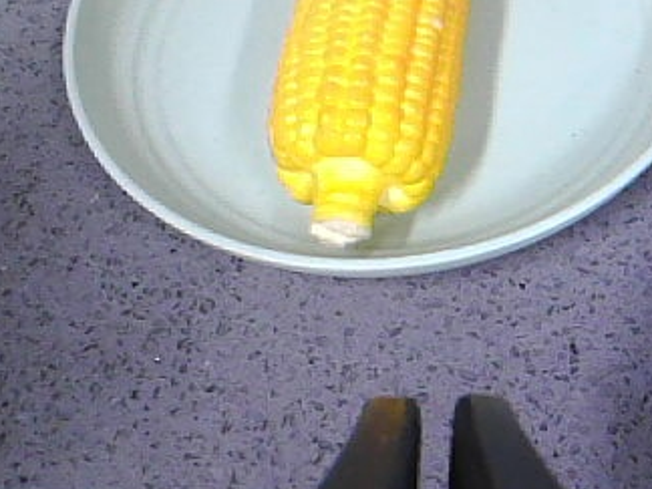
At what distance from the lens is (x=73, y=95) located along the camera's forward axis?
295 millimetres

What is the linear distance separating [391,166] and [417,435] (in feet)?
0.475

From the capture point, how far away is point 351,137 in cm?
24.9

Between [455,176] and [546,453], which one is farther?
[455,176]

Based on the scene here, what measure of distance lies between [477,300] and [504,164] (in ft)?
0.154

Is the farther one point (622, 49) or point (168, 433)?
point (622, 49)

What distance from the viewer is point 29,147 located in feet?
1.053

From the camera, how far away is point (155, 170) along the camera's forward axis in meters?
0.295

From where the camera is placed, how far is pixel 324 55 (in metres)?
0.258

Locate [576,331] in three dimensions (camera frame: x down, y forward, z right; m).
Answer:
(0.022, 0.246, 0.063)

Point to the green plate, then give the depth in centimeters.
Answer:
(600,13), 29.5 centimeters

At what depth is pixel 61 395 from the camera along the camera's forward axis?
0.884ft

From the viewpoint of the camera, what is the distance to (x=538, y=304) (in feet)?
0.825

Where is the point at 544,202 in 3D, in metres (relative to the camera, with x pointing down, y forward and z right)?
(-0.011, 0.267, 0.059)

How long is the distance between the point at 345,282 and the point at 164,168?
0.221ft

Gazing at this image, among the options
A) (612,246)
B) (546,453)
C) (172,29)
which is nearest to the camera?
(546,453)

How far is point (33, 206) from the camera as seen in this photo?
307 mm

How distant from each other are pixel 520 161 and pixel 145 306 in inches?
4.38
